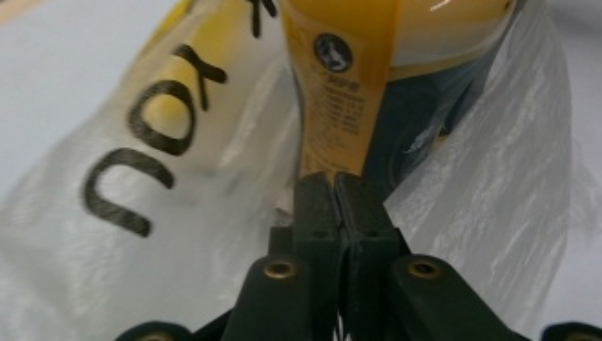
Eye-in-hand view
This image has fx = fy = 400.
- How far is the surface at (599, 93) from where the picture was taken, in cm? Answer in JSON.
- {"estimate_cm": 25.0}
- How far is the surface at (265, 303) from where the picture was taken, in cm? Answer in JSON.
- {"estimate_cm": 6.2}
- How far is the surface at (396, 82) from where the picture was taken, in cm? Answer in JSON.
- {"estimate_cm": 11.0}
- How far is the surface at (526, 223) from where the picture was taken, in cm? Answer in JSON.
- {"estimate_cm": 19.6}
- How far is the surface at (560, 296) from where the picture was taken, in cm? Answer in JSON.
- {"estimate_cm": 17.6}
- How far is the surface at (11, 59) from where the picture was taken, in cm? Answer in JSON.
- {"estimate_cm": 27.9}
